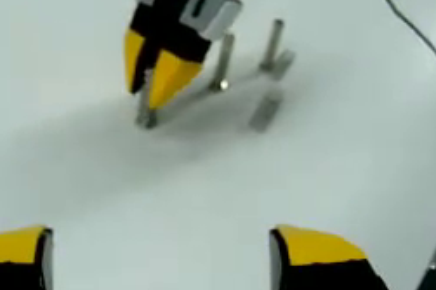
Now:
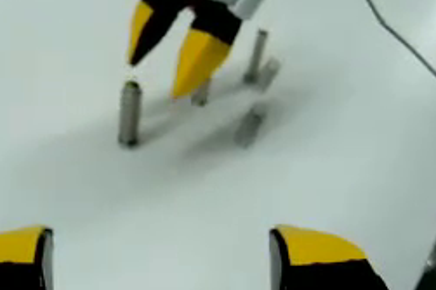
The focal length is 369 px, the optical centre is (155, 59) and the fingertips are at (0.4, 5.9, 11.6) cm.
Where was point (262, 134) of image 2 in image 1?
[276, 121]
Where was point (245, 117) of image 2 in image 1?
[260, 103]
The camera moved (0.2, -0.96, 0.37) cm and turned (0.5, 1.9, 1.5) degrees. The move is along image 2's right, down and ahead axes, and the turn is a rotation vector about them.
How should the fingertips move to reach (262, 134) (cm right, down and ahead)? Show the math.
In image 1: (276, 121)
Lens distortion: too large to triangulate
Depth ≈ 31.3 cm
Right of the camera ≈ 9.5 cm
Down from the camera ≈ 6.7 cm
From the fingertips = (right, down, depth) - fingertips = (9.5, 6.7, 31.3) - (0.4, 5.9, 11.6) = (9.1, 0.8, 19.7) cm
Between the fingers? no
